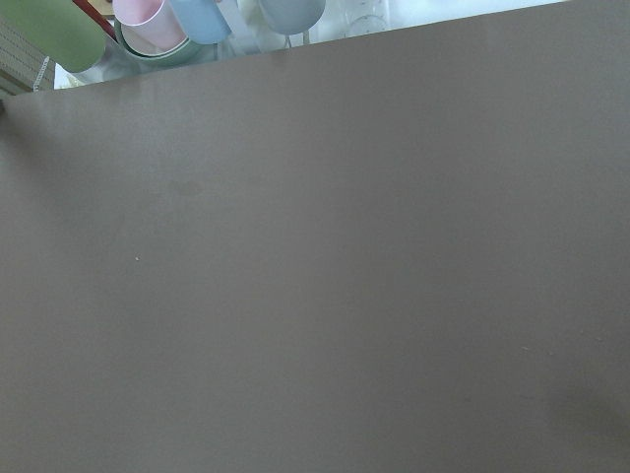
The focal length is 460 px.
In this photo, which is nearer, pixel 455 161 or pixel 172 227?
pixel 455 161

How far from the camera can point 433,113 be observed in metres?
0.453

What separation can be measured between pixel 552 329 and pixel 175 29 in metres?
0.535

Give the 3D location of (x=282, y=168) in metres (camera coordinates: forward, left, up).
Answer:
(0.477, 0.035, 0.073)

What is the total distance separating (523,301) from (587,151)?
150mm

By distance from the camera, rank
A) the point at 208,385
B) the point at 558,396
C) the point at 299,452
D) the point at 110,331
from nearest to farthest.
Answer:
the point at 558,396
the point at 299,452
the point at 208,385
the point at 110,331

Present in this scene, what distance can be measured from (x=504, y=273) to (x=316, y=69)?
0.922ft

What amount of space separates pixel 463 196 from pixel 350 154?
0.117 m

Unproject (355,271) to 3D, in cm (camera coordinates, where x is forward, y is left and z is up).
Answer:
(44.2, -3.9, -3.1)

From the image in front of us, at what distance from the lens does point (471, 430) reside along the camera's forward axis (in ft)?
1.301

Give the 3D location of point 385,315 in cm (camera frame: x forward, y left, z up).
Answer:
(42.9, -6.5, -7.2)

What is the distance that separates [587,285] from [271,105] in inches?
13.80

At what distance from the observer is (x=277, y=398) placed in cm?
43.6

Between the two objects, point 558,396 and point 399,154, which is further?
point 399,154

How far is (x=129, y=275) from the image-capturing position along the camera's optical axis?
492 millimetres

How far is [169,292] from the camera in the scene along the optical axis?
479mm

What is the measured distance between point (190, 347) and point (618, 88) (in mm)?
479

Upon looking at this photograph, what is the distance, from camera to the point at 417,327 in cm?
42.1

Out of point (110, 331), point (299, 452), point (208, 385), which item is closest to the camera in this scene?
point (299, 452)

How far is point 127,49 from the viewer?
602 millimetres

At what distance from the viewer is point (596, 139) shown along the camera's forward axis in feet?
1.367

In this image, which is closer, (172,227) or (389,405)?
(389,405)

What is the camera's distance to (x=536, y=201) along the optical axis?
16.47 inches
